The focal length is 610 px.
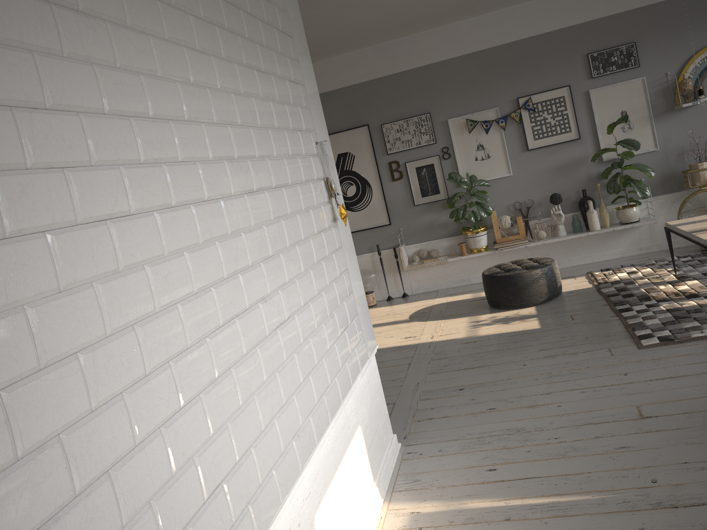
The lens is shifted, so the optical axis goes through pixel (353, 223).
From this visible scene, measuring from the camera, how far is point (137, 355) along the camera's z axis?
1338 millimetres

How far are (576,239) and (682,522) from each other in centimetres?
493

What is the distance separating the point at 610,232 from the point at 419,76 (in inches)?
110

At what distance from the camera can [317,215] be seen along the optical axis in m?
2.81

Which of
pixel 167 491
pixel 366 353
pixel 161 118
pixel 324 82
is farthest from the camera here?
pixel 324 82

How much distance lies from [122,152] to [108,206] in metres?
0.16

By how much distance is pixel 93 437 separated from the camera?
1162 mm

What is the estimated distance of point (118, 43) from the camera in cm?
152

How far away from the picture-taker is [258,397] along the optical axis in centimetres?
186

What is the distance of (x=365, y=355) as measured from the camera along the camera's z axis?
3.11 meters

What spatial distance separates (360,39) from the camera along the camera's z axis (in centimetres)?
671

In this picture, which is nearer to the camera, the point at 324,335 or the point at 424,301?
the point at 324,335

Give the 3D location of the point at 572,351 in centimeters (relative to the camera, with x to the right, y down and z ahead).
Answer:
(154, 90, 429)

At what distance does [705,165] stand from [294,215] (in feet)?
18.0

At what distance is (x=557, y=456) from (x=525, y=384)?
0.97 meters

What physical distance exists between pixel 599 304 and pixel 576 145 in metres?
2.26

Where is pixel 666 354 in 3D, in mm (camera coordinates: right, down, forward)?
(1979, 829, 3862)

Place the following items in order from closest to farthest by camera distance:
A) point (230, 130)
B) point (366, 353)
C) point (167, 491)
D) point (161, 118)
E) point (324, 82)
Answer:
point (167, 491) < point (161, 118) < point (230, 130) < point (366, 353) < point (324, 82)

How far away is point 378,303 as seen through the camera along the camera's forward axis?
7372 mm

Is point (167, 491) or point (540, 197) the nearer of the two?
point (167, 491)

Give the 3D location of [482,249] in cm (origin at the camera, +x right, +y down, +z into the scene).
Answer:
(146, 30, 691)

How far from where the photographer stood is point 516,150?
22.9 feet
